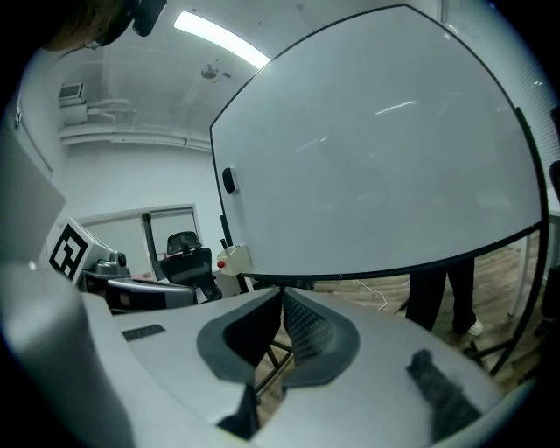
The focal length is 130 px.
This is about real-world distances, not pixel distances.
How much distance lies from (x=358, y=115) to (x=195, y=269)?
1.58m

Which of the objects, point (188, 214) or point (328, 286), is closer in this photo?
point (328, 286)

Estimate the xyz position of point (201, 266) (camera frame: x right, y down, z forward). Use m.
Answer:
(-0.839, 0.447, 1.215)

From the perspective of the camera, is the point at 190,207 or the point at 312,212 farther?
the point at 190,207

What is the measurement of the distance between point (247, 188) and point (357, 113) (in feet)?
1.45

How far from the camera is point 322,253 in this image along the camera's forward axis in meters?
0.36

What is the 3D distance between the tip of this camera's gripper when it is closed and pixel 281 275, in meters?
0.39

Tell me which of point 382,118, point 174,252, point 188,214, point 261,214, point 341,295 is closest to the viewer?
point 382,118

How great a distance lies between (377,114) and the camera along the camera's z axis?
0.22 meters

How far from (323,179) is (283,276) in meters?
0.35

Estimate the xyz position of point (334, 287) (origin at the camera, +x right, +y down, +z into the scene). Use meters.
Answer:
(0.744, 0.912, 1.705)

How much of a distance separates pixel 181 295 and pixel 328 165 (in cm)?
38.8

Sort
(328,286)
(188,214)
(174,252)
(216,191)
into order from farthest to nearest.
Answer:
(216,191), (188,214), (328,286), (174,252)

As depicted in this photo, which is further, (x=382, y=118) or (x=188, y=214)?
(x=188, y=214)

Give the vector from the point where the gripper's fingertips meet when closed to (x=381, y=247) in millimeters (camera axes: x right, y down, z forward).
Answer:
(243, 4, 165)

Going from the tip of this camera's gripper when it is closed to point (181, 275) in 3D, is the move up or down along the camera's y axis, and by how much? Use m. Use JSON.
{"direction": "down", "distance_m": 0.442}

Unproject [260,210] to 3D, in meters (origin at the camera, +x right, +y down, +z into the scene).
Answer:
(-0.082, -0.048, 0.482)

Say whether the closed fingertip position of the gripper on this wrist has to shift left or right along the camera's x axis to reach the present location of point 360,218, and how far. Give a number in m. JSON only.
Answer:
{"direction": "right", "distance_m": 0.195}

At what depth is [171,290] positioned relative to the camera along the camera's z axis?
0.11 m

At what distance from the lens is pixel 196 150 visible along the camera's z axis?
6.858ft

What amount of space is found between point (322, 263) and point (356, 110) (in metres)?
0.43

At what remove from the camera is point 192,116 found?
5.800 feet

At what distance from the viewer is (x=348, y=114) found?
0.856ft

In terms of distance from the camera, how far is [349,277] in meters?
0.33

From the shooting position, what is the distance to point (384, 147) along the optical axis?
0.23 metres

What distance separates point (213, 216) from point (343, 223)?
2.40 m

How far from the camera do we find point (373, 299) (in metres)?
1.15
